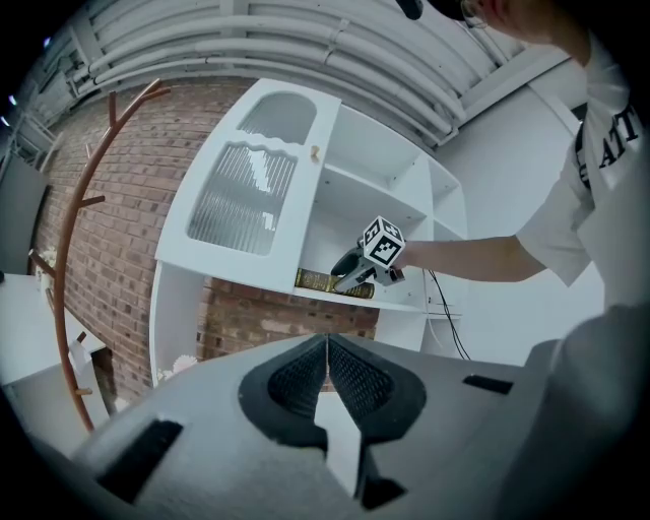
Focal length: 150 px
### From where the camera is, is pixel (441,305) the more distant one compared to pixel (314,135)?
Yes.

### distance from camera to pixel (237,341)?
52.3 centimeters.

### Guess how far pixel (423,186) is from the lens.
50.6 centimeters.

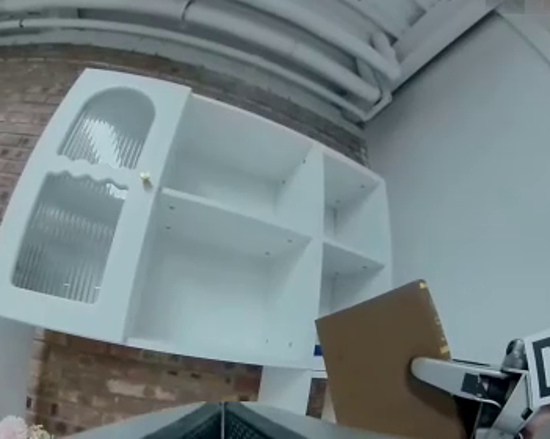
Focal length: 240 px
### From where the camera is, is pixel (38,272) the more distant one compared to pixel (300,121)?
No.

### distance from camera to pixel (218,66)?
120.6 centimeters.

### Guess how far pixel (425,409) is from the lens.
19.1 centimeters.

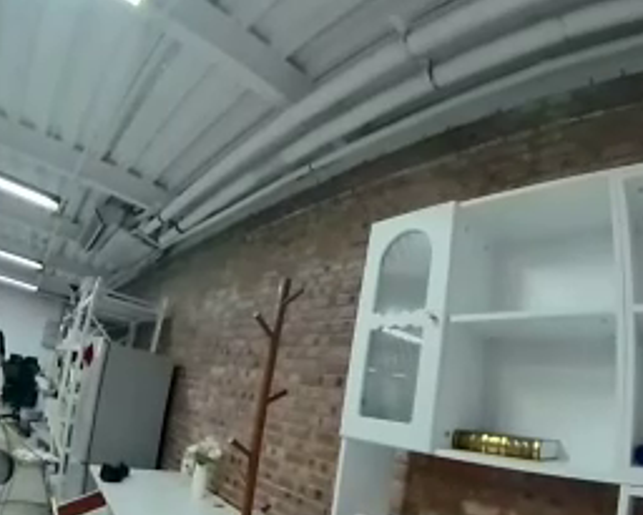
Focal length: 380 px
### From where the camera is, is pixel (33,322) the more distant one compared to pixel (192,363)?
Yes.

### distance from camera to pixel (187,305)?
304.5 centimeters.

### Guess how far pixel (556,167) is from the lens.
114.1 centimeters.

